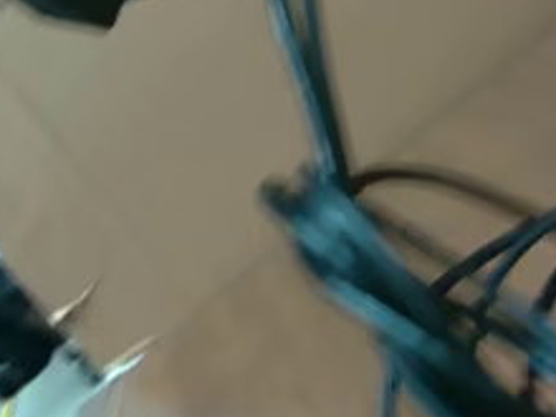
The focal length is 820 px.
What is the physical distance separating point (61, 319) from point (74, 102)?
27.5 centimetres

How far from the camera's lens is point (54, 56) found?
2.958 ft

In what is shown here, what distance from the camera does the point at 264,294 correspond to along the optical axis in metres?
0.956

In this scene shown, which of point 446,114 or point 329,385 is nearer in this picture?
point 329,385

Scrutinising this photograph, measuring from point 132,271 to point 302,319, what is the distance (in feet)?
0.830

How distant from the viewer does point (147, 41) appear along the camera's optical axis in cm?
92.3

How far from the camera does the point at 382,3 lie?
0.982 metres

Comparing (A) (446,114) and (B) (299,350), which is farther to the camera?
(A) (446,114)

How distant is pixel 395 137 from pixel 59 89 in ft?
1.352

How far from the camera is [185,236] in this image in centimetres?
100.7

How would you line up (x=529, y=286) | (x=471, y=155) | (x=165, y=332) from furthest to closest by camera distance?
(x=165, y=332) → (x=471, y=155) → (x=529, y=286)

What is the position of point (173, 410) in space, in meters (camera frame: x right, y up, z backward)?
(-0.114, -0.216, -0.872)

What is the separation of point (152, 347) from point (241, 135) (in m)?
0.290

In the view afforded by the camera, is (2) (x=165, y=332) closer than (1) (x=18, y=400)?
Yes

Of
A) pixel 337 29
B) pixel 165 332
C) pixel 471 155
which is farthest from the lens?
pixel 165 332

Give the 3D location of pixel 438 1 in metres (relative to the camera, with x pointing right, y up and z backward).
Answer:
(0.184, 0.244, -0.998)

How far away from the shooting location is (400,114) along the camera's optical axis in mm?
1030

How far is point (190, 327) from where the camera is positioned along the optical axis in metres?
1.009

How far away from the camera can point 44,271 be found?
0.977 metres

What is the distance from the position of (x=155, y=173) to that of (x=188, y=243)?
0.330ft

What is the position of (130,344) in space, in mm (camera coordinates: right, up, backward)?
(-190, -174, -1037)

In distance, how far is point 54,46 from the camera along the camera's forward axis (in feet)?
2.949

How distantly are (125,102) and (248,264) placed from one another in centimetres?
25.8
